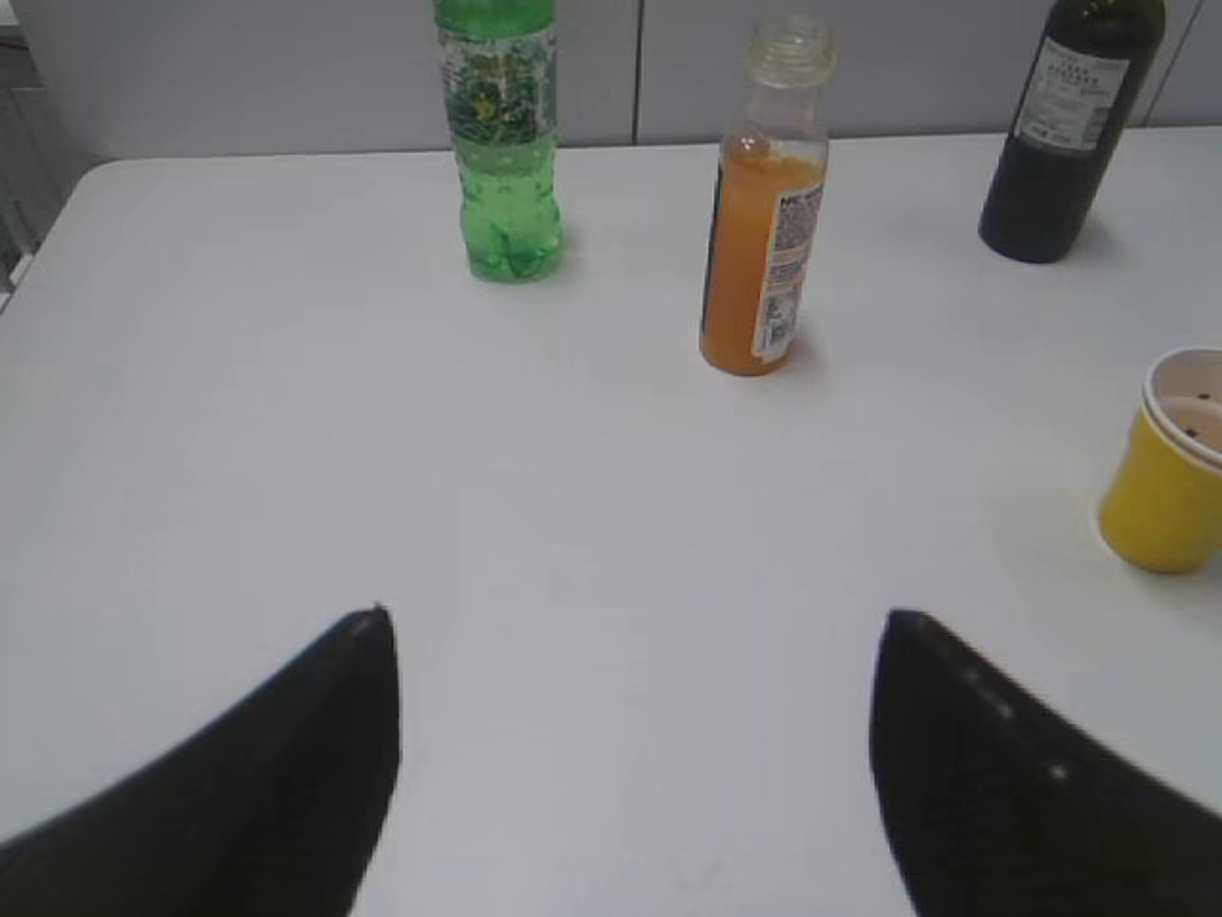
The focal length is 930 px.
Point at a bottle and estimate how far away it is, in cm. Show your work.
Position in the image: (1100, 42)
Endpoints: (1018, 105), (1117, 140)
Apparent size = √((1117 − 1018)² + (140 − 105)²) = 105 px
True size ≈ 5.8 cm
Distance = focal length × true size / apparent size = 930 × 5.8 / 105 = 51.4 cm
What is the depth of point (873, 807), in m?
0.355
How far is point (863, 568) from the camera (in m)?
0.431
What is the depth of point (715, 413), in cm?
49.7
